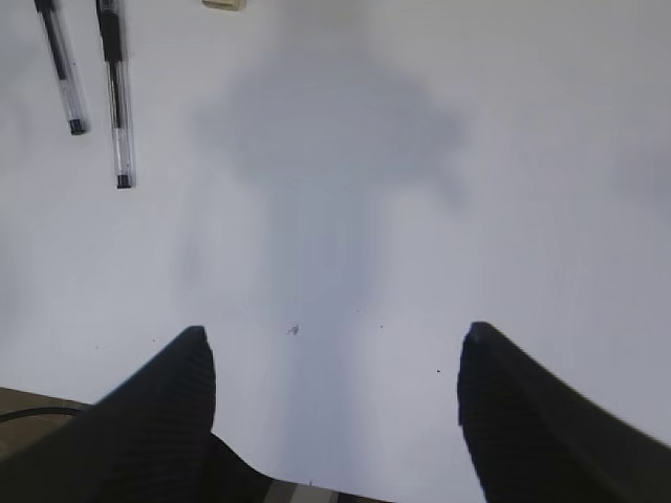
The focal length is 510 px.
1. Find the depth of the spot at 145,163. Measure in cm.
33.8 centimetres.
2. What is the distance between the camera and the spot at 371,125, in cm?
32.2 centimetres.
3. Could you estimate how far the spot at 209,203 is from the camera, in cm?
33.5 centimetres.
